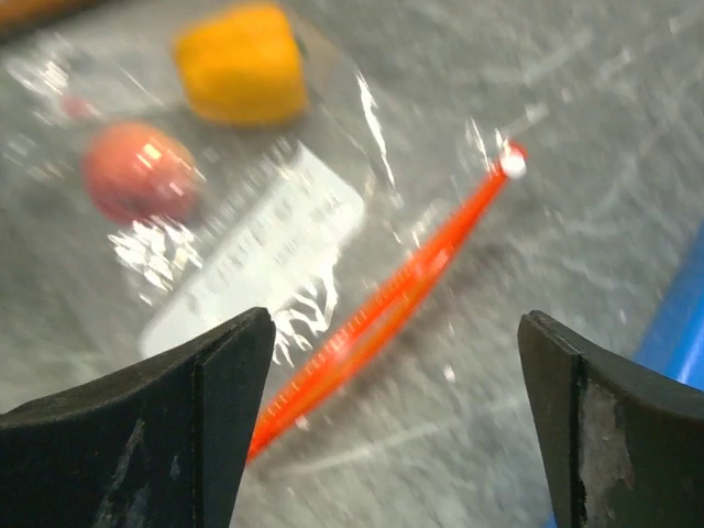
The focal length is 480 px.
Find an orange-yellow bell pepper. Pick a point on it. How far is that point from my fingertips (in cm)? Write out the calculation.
Where the fingertips would meet: pixel (395, 321), depth ≈ 14.9 cm
Orange-yellow bell pepper: pixel (238, 54), depth ≈ 30.0 cm
Forward = object depth - fingertip depth = 30.0 - 14.9 = 15.1 cm
Right of the fingertips ≈ -10.5 cm
Down from the fingertips ≈ -15.0 cm
Distance = sqrt(forward^2 + right^2 + down^2) = sqrt(15.1^2 + (-10.5)^2 + (-15.0)^2) = 23.7 cm
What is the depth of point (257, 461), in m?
0.273
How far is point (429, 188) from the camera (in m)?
0.355
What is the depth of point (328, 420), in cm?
28.6
